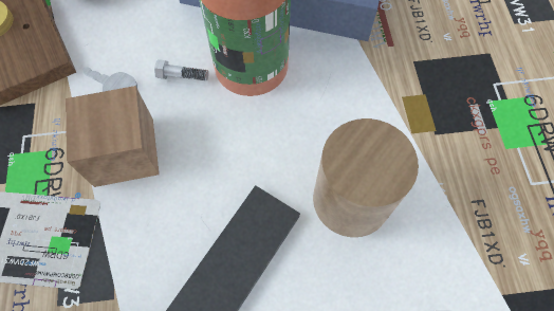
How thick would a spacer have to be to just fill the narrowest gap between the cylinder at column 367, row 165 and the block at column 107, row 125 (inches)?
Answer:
4
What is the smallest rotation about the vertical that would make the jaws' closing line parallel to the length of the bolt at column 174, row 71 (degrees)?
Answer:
12
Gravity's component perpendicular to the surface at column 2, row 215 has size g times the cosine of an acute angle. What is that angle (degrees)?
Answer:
0
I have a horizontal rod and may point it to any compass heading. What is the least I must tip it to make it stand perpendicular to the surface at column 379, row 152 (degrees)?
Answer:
90
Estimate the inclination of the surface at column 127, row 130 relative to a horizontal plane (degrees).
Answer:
0
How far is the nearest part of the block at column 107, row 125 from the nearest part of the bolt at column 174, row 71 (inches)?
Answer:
1
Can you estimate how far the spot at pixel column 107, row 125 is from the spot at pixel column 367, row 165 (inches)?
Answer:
6
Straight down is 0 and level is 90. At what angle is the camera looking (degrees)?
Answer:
24
